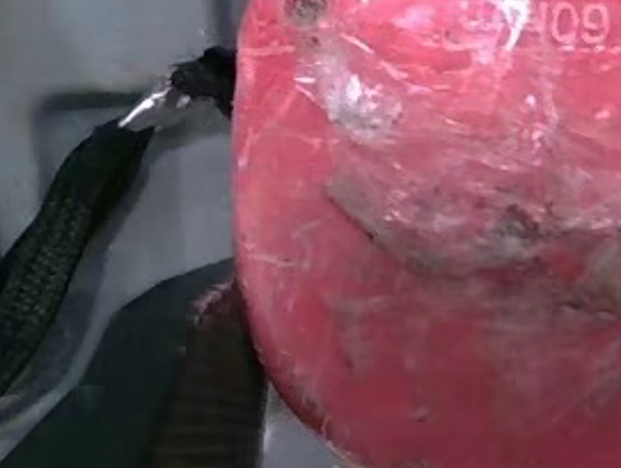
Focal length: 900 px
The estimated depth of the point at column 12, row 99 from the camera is 4.2 inches.
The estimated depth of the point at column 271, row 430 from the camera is 4.0 inches.
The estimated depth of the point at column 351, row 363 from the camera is 3.4 inches.
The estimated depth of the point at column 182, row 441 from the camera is 2.9 inches.
